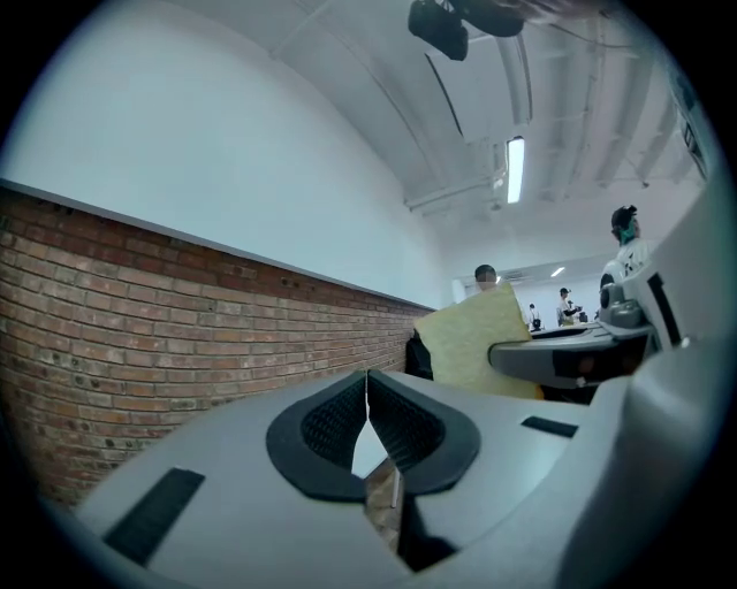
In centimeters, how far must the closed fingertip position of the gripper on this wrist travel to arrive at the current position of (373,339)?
139.5

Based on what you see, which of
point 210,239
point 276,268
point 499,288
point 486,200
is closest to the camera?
point 499,288

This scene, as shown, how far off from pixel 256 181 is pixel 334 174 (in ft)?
2.007

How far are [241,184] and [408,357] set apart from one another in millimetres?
2083

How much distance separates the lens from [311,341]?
3.119 ft

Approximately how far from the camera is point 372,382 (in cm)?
9.7

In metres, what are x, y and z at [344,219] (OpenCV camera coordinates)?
(-0.163, -0.493, 1.110)

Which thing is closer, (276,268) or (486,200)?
(276,268)

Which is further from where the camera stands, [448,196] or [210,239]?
[448,196]

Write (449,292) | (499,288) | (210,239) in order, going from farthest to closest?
(449,292) → (210,239) → (499,288)

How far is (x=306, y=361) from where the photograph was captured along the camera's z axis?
2.974 ft

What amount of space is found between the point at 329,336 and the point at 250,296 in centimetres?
54.0

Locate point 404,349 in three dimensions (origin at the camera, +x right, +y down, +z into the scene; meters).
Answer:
(0.415, 0.667, 1.941)

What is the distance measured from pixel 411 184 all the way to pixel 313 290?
226.4 centimetres

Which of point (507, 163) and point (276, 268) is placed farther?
point (507, 163)

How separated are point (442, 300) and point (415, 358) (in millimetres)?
1697

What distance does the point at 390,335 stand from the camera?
5.607 ft

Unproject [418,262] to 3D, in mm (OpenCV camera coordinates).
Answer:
(662, -393, 2251)

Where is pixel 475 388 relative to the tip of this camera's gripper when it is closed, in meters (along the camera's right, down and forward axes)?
(0.099, 0.044, 0.036)

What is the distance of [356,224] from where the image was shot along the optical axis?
3.979 ft

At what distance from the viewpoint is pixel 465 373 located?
6.10 inches

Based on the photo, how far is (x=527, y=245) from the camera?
269.3 cm

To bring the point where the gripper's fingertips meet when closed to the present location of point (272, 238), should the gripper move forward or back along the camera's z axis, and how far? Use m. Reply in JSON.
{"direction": "forward", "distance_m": 0.575}

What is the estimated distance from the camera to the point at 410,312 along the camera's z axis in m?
2.177

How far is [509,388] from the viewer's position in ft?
0.405

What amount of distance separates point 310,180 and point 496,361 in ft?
3.743

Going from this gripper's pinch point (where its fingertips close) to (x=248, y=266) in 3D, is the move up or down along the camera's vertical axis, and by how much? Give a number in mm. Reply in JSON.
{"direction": "up", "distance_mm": 173}
